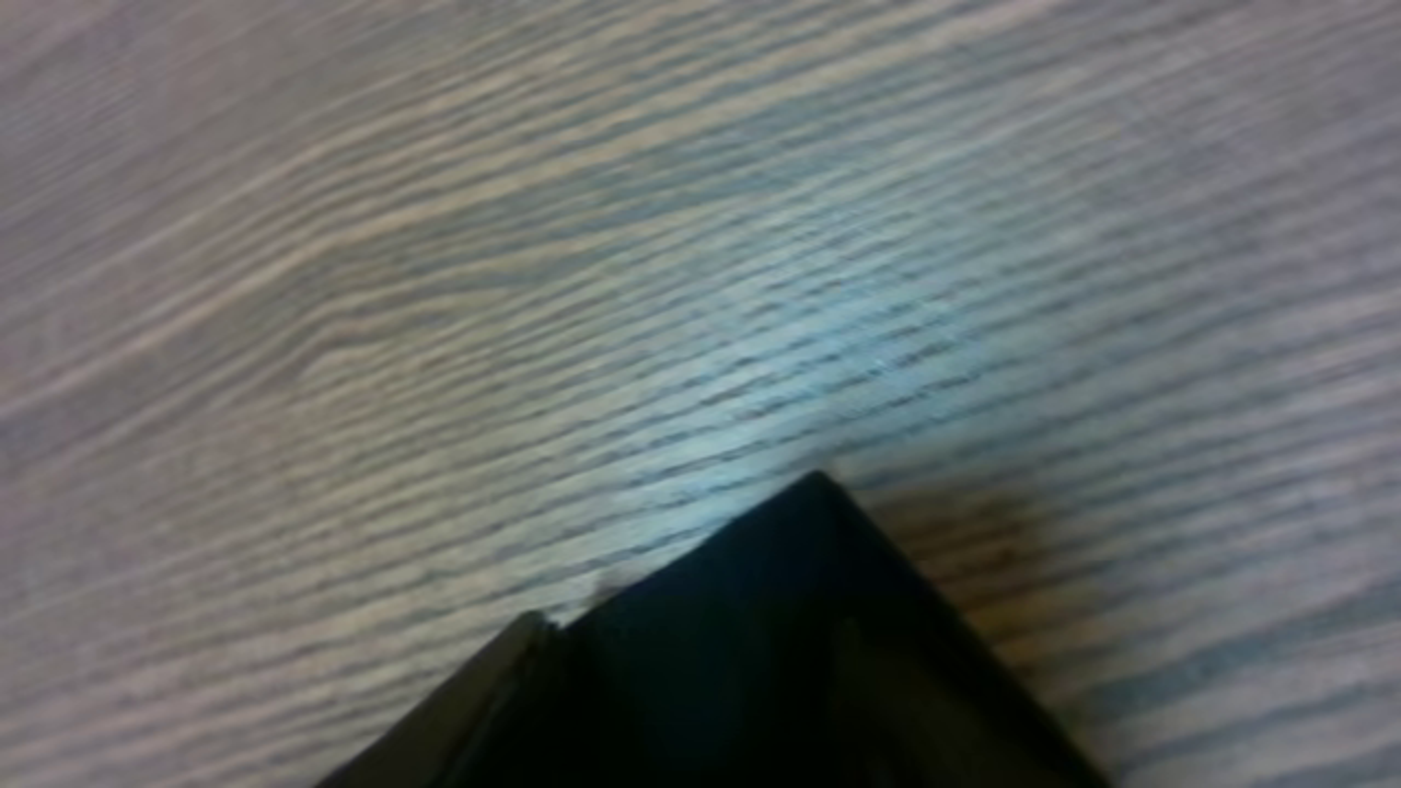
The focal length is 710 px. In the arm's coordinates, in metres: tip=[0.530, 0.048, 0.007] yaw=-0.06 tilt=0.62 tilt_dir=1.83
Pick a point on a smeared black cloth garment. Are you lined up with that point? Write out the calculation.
Smeared black cloth garment: at (848, 659)
Spot straight below the gripper: (713, 633)
Error right in the image ≈ 0.020 m
Error up in the image ≈ 0.002 m
Image right, in the arm's axes = (cos(yaw), sin(yaw)) = (cos(-0.06), sin(-0.06)) = (0.998, -0.060)
Image up, in the arm's axes = (-sin(yaw), cos(yaw)) = (0.060, 0.998)
Move = error right · image right + error up · image up = 0.020 · (0.998, -0.060) + 0.002 · (0.060, 0.998) = (0.020, 0.001) m
New position = tip + move = (0.530, 0.048) + (0.020, 0.001) = (0.550, 0.049) m
Length of the move = √(0.020² + 0.001²) = 0.02002 m
Lined up (within 0.02 m)? 0.02002 ≥ 0.02, so no
